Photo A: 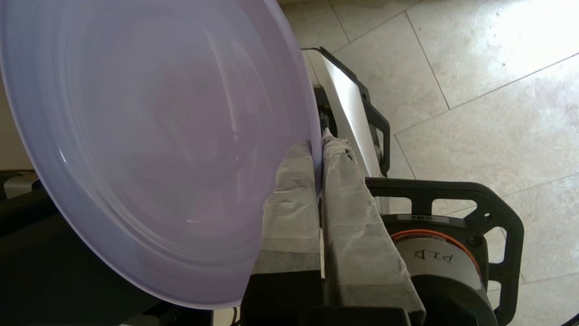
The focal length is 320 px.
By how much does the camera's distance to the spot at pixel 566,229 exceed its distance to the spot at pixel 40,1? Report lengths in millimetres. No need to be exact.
About 812mm
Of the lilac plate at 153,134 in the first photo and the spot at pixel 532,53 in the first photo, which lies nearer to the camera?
The lilac plate at 153,134 in the first photo
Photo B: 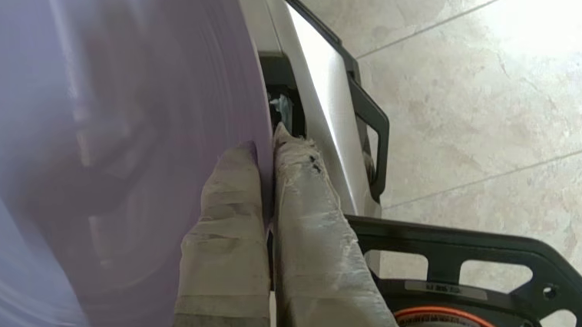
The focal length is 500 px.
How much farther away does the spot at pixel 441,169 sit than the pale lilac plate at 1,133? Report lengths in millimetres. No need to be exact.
About 891mm
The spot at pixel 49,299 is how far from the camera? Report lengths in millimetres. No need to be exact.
About 187mm
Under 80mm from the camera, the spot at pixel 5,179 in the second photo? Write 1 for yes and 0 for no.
0
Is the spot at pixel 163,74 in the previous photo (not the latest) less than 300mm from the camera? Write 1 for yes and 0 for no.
1
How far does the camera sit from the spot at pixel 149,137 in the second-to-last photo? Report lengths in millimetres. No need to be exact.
About 198mm
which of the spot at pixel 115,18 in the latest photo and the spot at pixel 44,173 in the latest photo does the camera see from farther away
The spot at pixel 44,173 in the latest photo
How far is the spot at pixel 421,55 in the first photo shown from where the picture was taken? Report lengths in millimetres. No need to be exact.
About 943mm
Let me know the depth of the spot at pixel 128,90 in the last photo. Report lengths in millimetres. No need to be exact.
About 168mm
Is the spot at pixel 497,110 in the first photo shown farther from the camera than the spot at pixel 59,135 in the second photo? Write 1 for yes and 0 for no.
1
